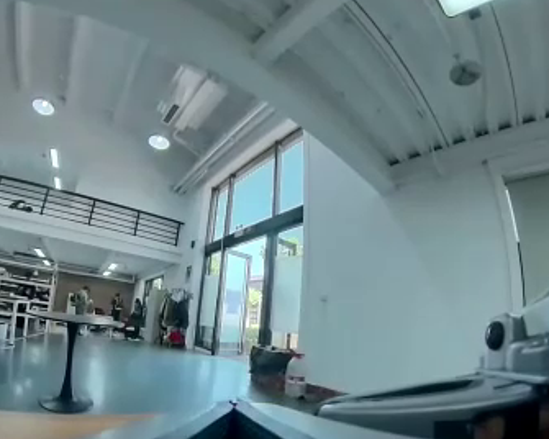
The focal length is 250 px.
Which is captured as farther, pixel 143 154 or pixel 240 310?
pixel 143 154

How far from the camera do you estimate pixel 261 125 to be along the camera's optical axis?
5.118 m

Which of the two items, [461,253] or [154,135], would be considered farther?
[154,135]

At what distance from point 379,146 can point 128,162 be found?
608.1 centimetres

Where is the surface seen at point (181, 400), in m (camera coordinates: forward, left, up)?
(1.901, 0.895, -1.782)

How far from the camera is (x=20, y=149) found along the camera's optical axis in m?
4.304

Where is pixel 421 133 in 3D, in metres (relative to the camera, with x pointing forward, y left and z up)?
(2.323, -1.418, 0.868)

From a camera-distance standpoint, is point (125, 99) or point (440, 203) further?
point (125, 99)

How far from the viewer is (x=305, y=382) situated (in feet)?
8.604

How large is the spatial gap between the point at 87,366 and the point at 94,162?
5.194 metres

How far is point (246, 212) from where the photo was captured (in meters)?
5.501

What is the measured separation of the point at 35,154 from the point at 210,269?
5392mm

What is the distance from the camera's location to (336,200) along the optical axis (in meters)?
3.371

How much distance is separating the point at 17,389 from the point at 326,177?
4.339 m

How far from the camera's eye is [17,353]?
1.952m

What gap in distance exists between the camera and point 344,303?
2.754 m

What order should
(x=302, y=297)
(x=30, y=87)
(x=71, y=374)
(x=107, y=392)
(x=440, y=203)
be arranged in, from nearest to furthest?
(x=71, y=374), (x=107, y=392), (x=440, y=203), (x=302, y=297), (x=30, y=87)

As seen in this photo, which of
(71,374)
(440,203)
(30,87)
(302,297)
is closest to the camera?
(71,374)

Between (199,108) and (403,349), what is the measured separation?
17.934 ft

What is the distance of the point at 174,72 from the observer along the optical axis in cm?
452.3

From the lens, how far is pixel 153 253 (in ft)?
19.115

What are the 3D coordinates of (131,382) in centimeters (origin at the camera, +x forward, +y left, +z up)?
(212.8, 162.6, -184.0)

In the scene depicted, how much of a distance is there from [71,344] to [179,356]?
3.146 meters
